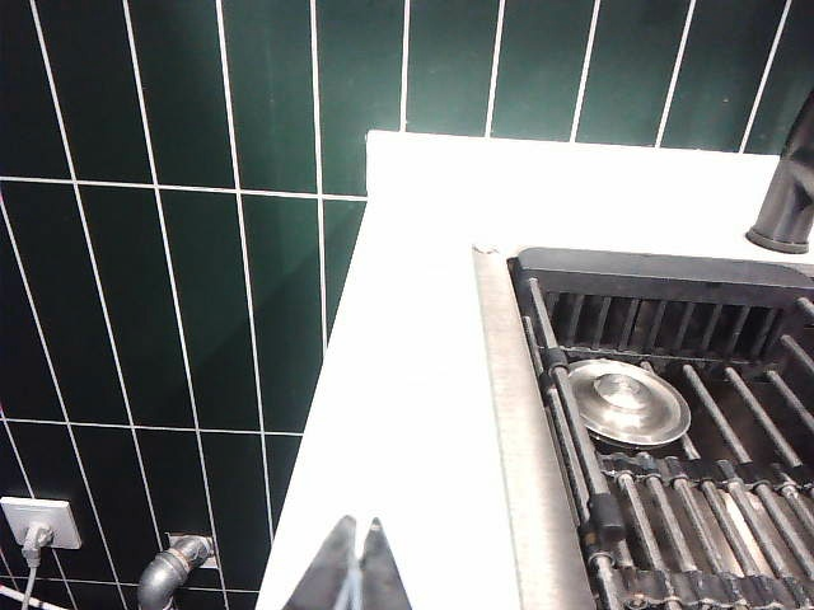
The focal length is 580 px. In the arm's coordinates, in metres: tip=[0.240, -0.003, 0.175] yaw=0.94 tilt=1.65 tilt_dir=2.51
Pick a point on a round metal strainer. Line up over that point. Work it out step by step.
Round metal strainer: at (626, 402)
Where the gripper would land: below the picture
Offset right in the picture ~ 0.146 m
Offset up in the picture ~ 0.241 m
Picture right, in the arm's axes = (cos(yaw), sin(yaw)) = (cos(0.94), sin(0.94)) = (0.590, 0.808)
Picture up, in the arm's axes = (-sin(yaw), cos(yaw)) = (-0.808, 0.590)
Move = offset right * picture right + offset up * picture up = 0.146 * (0.590, 0.808) + 0.241 * (-0.808, 0.590) = (-0.109, 0.260) m
Target = tip + move = (0.240, -0.003) + (-0.109, 0.260) = (0.131, 0.257) m
Length of the move = sqrt((-0.109)**2 + 0.260**2) = 0.282 m
Lined up before the move (within 0.02 m)? 0.282 >= 0.02, so no
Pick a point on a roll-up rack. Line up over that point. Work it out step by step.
Roll-up rack: at (674, 510)
Where the gripper would land: below the picture
Offset right in the picture ~ 0.157 m
Offset up in the picture ~ 0.178 m
Picture right, in the arm's axes = (cos(yaw), sin(yaw)) = (cos(0.94), sin(0.94)) = (0.590, 0.808)
Picture up, in the arm's axes = (-sin(yaw), cos(yaw)) = (-0.808, 0.590)
Move = offset right * picture right + offset up * picture up = 0.157 * (0.590, 0.808) + 0.178 * (-0.808, 0.590) = (-0.051, 0.232) m
Target = tip + move = (0.240, -0.003) + (-0.051, 0.232) = (0.189, 0.229) m
Length of the move = sqrt((-0.051)**2 + 0.232**2) = 0.238 m
Lined up before the move (within 0.02 m)? 0.238 >= 0.02, so no
